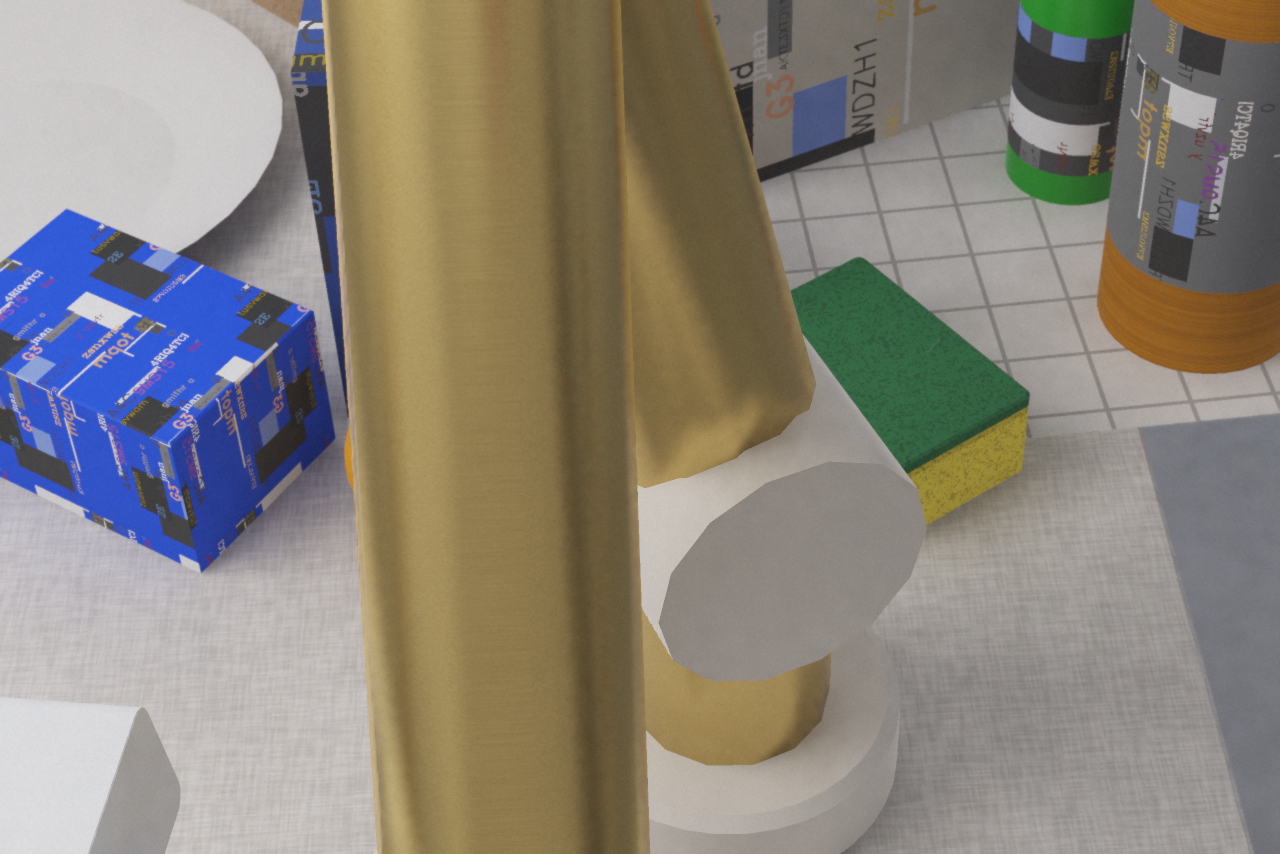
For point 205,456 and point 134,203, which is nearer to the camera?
point 205,456

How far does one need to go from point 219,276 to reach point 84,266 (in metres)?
0.05

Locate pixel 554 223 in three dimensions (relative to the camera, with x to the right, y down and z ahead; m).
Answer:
(-0.018, -0.042, 0.498)

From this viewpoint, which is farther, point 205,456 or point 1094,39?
point 1094,39

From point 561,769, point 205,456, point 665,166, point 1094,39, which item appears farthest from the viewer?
point 1094,39

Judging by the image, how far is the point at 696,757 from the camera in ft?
2.43

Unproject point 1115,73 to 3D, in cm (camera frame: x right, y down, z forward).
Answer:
(18.4, -13.7, 93.6)

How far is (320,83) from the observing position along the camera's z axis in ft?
2.62

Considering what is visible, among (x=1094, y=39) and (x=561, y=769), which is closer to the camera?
(x=561, y=769)

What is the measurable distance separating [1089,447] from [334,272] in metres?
0.28

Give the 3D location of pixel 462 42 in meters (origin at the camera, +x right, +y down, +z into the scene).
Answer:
(-0.036, -0.077, 0.485)

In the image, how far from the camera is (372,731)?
547 millimetres

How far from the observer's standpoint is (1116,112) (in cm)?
95.1

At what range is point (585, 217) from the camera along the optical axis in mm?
504

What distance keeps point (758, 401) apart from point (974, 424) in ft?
0.72

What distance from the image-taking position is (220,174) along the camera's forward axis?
0.99 m

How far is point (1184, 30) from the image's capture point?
2.662ft

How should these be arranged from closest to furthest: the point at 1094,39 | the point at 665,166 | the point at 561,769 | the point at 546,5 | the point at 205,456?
the point at 546,5, the point at 561,769, the point at 665,166, the point at 205,456, the point at 1094,39

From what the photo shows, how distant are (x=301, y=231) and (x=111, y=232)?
0.372 feet

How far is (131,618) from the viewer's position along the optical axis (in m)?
0.84

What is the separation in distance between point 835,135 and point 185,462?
1.065 feet

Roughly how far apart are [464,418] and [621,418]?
1.47 inches

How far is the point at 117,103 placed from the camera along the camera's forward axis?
1046 mm
